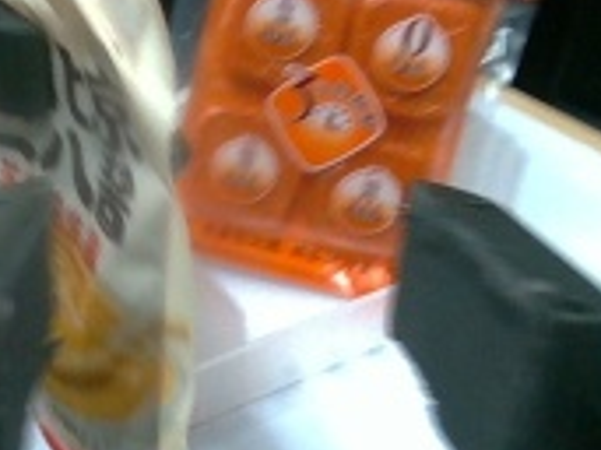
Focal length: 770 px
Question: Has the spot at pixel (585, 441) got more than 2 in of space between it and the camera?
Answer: yes

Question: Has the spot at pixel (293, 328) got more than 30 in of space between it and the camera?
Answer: no

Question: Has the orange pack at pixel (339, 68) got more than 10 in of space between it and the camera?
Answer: yes

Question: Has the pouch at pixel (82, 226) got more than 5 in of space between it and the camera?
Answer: yes

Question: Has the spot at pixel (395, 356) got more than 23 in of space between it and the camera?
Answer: no

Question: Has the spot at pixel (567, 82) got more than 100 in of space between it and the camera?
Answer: no

